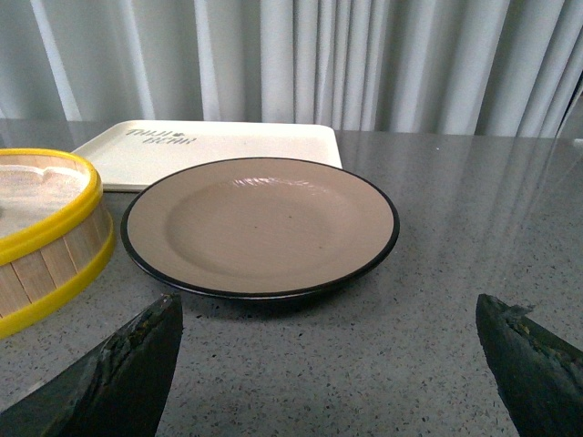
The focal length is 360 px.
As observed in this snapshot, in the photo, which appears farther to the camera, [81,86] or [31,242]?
[81,86]

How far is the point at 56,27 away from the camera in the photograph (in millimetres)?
612

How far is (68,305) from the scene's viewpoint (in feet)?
0.88

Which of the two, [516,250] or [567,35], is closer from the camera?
[516,250]

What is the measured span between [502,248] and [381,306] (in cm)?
16.0

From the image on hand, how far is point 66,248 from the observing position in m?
0.26

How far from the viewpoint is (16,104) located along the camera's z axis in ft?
2.33

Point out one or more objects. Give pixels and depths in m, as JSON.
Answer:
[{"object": "plate", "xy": [260, 223], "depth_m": 0.339}, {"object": "steamer basket", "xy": [41, 228], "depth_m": 0.239}]

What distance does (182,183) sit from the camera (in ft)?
1.13

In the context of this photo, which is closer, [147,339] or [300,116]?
[147,339]

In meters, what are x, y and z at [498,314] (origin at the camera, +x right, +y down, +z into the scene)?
(0.052, 0.023, 0.090)

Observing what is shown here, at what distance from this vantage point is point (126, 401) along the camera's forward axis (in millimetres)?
73

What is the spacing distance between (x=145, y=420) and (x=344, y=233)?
24.3 cm

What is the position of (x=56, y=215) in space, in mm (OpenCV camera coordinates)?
(-164, -5, 250)

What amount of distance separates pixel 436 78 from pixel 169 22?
482mm

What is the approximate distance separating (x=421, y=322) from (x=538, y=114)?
58.8cm

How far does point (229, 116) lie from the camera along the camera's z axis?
684 mm

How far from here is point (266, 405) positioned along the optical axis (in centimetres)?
20.4
